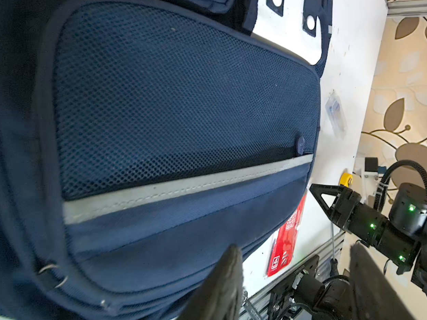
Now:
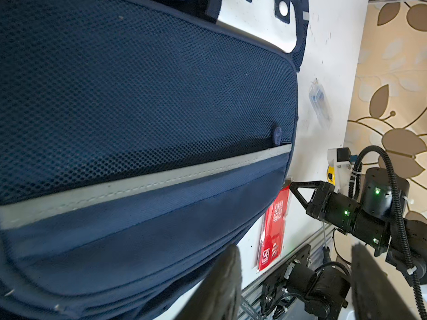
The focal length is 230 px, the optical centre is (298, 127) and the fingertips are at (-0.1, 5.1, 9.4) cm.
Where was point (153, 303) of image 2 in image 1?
[176, 305]
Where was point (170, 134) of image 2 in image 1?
[207, 140]
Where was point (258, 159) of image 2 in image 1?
[283, 167]
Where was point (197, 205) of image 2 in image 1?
[228, 211]
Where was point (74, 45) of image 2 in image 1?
[133, 54]
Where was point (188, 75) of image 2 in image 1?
[225, 84]
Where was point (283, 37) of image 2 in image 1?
[309, 50]
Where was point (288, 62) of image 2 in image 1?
[313, 74]
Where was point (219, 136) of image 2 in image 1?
[249, 144]
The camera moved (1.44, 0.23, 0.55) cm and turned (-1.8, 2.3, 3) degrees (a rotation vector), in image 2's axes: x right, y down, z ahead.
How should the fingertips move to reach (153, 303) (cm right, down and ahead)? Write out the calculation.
Same point in image 1: (176, 305)
Lens distortion: small
With the camera's turn undone = (176, 305) rotated by (1.8, -2.3, -3) degrees = (176, 304)
Shift in x = 176 - 153 = 23 px
Pixels from centre = 176 - 298 = -122 px
Depth = (focal length × move right - pixels from centre × move ahead) / shift = (230 × 1.44 - (-122) × 0.55) / 23 = (331.2 - (-67.1)) / 23 = 398.3 / 23 = 17.3 cm
Right of the camera ≈ -11.0 cm
Down from the camera ≈ 12.5 cm
From the fingertips = (right, down, depth) - fingertips = (-11.0, 12.5, 17.3) - (-0.1, 5.1, 9.4) = (-10.9, 7.4, 7.9) cm
Between the fingers? no
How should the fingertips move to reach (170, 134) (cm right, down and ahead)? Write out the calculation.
Same point in image 1: (207, 140)
Lens distortion: small
With the camera's turn undone = (207, 140) rotated by (1.8, -2.3, -3) degrees = (197, 138)
Shift in x = 197 - 170 = 27 px
Pixels from centre = 197 - 298 = -101 px
Depth = (focal length × move right - pixels from centre × move ahead) / shift = (230 × 1.44 - (-101) × 0.55) / 27 = (331.2 - (-55.55)) / 27 = 386.75 / 27 = 14.3 cm
Right of the camera = (x - centre x) × depth / focal length = (170 - 298) × 14.3 / 230 = -8.0 cm
Down from the camera = (y - centre y) × depth / focal length = (134 - 127) × 14.3 / 230 = 0.4 cm
From the fingertips = (right, down, depth) - fingertips = (-8.0, 0.4, 14.3) - (-0.1, 5.1, 9.4) = (-7.9, -4.7, 4.9) cm
Between the fingers? no
